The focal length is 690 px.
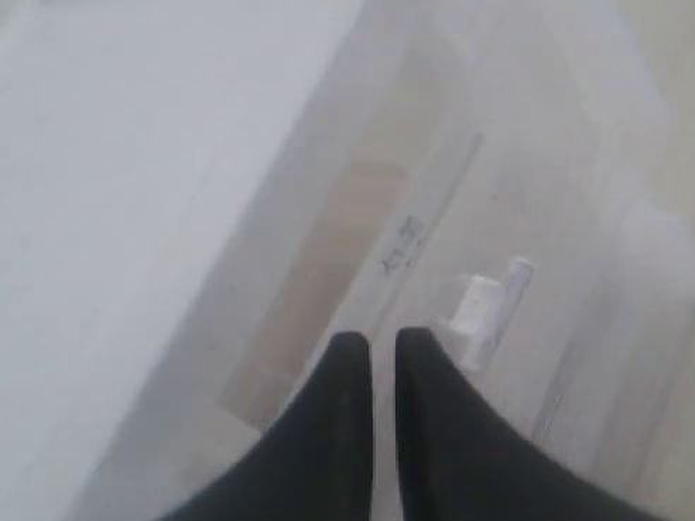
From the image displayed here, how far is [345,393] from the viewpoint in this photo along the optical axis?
0.316ft

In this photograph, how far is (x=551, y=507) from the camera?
68 mm

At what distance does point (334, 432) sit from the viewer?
87 millimetres

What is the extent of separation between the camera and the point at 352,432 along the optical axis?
3.32 inches

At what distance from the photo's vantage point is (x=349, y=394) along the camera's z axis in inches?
3.79

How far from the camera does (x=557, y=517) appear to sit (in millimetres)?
66

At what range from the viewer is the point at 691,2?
41.2 cm

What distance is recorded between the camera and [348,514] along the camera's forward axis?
0.065 meters

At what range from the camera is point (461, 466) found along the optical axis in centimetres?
7.9
